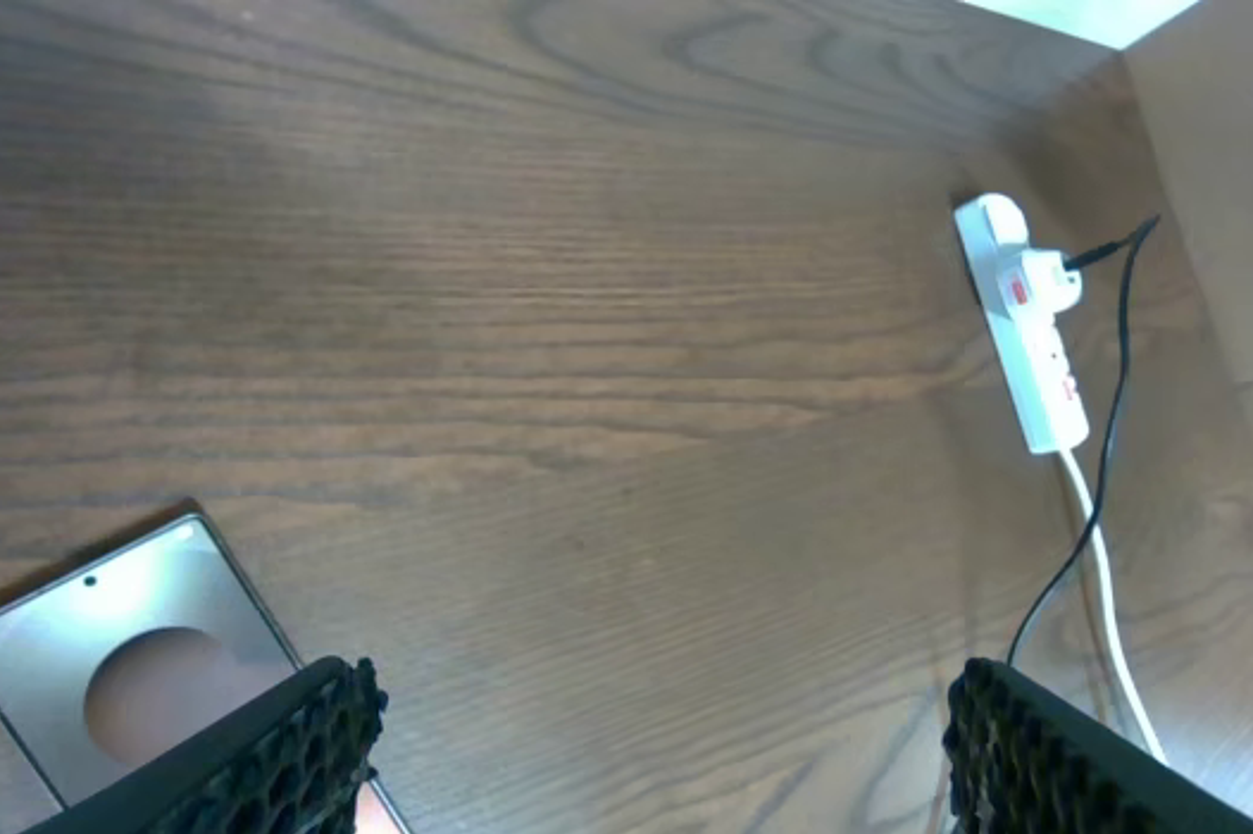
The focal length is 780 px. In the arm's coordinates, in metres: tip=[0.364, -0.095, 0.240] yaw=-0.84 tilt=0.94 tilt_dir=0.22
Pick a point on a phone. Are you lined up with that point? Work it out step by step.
Phone: pixel (113, 663)
Where the gripper would land if lowered vertically: (302, 690)
Offset right in the picture ≈ -0.061 m
Offset up in the picture ≈ 0.008 m
Picture right, in the arm's axes = (cos(yaw), sin(yaw)) = (cos(-0.84), sin(-0.84)) = (0.667, -0.745)
Picture up, in the arm's axes = (-sin(yaw), cos(yaw)) = (0.745, 0.667)
Move = offset right × picture right + offset up × picture up = -0.061 × (0.667, -0.745) + 0.008 × (0.745, 0.667) = (-0.035, 0.051) m
Target = tip + move = (0.364, -0.095) + (-0.035, 0.051) = (0.329, -0.044) m
Distance to move = √((-0.035)² + 0.051²) = 0.062 m
Lined up (within 0.02 m)? 0.062 ≥ 0.02, so no
